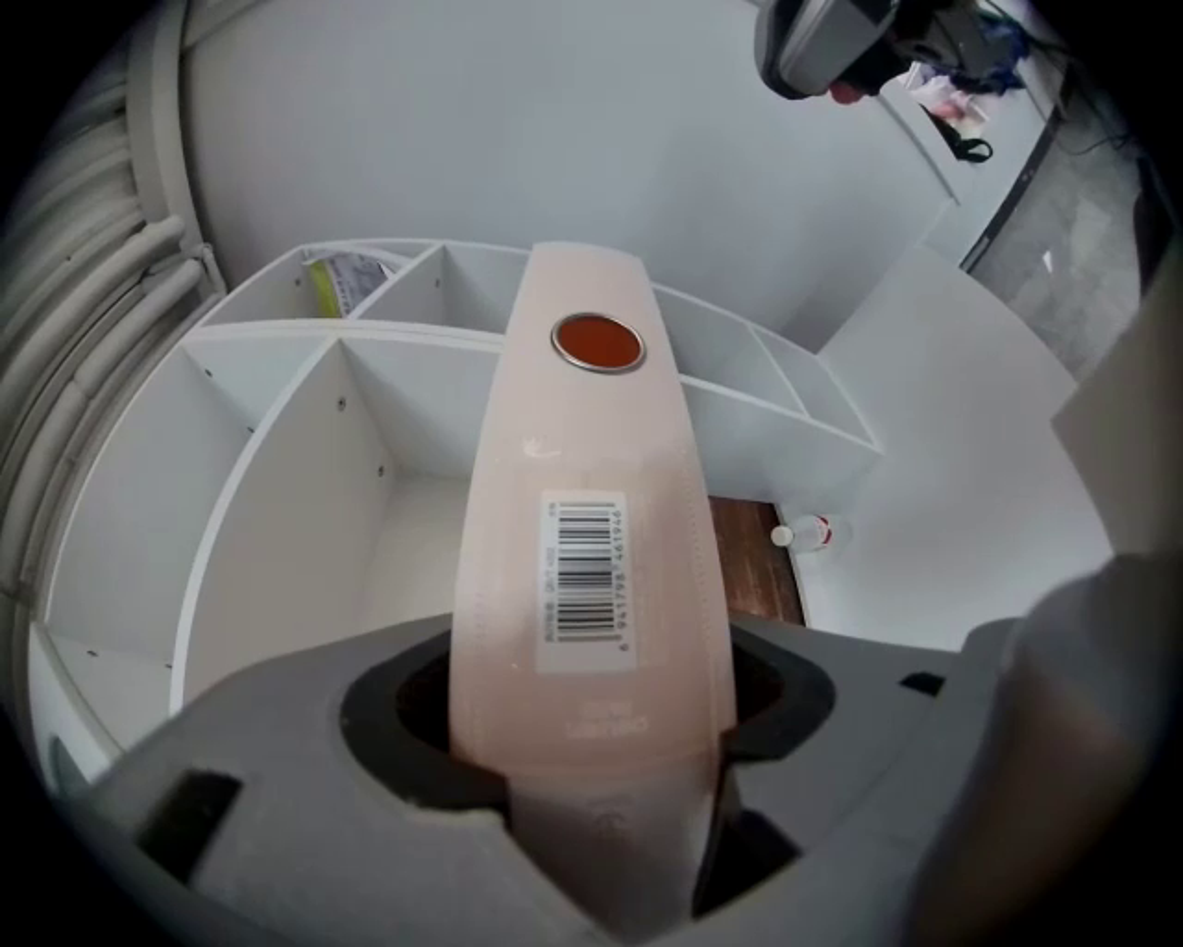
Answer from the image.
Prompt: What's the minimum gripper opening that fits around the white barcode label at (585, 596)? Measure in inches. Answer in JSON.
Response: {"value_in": 1.0}

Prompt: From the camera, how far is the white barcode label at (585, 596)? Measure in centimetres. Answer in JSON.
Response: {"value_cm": 7.3}

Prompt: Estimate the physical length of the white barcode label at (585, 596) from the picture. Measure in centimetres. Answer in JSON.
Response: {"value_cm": 5.2}

